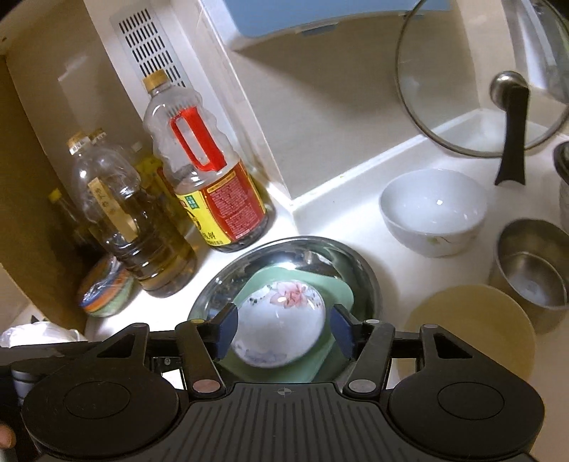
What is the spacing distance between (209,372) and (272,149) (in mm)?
302

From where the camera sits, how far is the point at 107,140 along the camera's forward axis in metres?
0.501

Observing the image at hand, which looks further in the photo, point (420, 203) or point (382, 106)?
point (382, 106)

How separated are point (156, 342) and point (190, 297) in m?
0.336

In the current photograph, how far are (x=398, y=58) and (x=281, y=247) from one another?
13.68 inches

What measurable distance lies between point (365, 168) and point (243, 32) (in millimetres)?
268

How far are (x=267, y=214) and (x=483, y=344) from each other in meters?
0.375

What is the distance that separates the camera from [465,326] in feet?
0.662

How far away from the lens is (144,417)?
0.138ft

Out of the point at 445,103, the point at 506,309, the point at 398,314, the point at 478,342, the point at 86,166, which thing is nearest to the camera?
the point at 506,309

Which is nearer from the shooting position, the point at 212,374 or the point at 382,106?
the point at 212,374

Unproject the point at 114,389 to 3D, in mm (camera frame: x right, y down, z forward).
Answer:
(-40, 35, 48)

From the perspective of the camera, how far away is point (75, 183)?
11.96 inches

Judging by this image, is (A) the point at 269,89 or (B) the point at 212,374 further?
(A) the point at 269,89

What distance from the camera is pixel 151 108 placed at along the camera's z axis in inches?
12.04

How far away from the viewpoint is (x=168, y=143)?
1.104 feet

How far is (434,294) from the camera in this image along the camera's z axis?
0.200m

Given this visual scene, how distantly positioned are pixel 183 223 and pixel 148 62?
13.75 inches

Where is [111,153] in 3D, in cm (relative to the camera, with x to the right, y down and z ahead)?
(-24.4, -13.4, 31.6)

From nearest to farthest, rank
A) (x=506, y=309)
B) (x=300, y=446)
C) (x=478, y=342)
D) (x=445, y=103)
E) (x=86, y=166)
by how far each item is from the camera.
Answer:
1. (x=300, y=446)
2. (x=506, y=309)
3. (x=478, y=342)
4. (x=86, y=166)
5. (x=445, y=103)

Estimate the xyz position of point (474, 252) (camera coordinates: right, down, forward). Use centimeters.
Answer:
(23.8, 0.9, 26.4)

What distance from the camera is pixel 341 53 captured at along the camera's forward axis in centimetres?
28.2

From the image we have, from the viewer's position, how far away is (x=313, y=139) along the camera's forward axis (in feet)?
1.100
